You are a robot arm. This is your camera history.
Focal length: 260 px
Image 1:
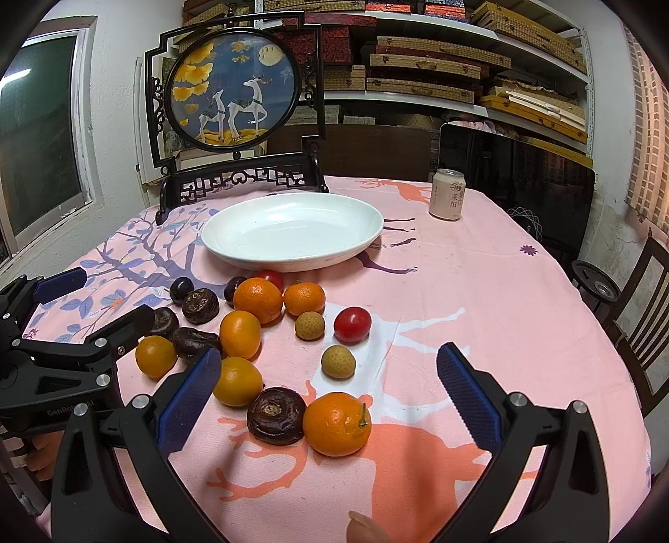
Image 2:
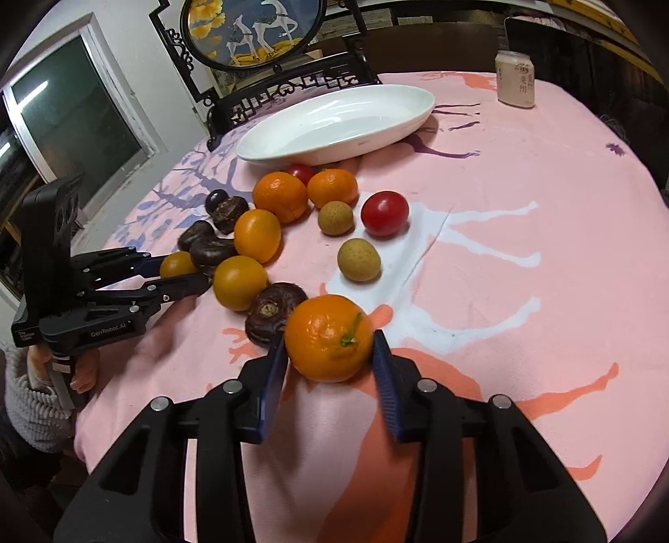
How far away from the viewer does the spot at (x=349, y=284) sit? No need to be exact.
roughly 156 millimeters
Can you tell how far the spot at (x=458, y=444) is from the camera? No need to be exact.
roughly 52 millimeters
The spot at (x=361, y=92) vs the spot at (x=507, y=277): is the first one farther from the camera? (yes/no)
yes
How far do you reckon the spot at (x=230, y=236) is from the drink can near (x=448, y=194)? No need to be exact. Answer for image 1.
roughly 378 millimeters
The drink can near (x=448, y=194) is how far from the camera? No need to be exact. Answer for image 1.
roughly 417 millimeters
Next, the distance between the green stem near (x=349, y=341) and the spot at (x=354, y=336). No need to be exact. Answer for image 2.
roughly 4 millimeters
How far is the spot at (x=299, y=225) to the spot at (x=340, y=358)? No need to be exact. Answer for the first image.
roughly 269 millimeters
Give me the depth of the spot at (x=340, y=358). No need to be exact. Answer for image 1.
roughly 178 millimeters
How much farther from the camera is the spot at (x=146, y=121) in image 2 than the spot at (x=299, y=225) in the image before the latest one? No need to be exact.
519 millimeters
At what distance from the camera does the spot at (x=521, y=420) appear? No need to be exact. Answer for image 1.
roughly 52 millimeters
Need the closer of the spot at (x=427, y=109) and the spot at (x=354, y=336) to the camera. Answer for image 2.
the spot at (x=354, y=336)
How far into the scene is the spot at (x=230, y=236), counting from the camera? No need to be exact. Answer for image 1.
roughly 364 millimeters
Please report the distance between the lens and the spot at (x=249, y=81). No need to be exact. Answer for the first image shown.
roughly 422 millimeters
